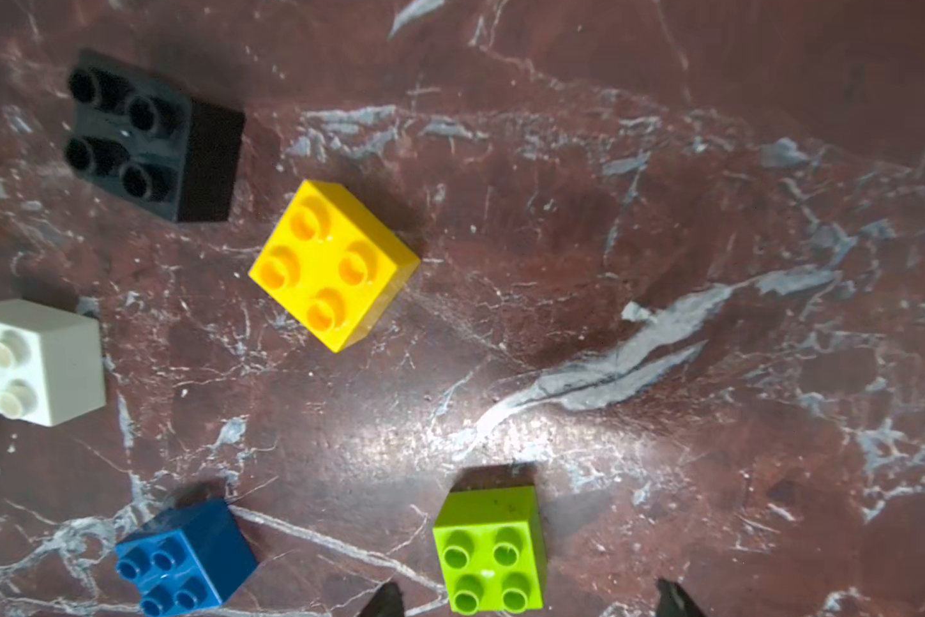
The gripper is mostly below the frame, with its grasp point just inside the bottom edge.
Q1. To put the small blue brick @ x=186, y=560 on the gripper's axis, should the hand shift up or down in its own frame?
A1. Down

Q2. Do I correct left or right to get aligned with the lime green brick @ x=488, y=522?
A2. Left

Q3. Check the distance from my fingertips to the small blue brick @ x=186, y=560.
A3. 13.8 centimetres

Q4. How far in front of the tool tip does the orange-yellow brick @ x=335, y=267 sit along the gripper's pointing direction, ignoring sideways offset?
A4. 5.3 centimetres

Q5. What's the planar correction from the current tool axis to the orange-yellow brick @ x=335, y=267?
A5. 5.4 centimetres to the left, 5.6 centimetres up

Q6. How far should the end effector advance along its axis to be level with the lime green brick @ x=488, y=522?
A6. 3.8 centimetres

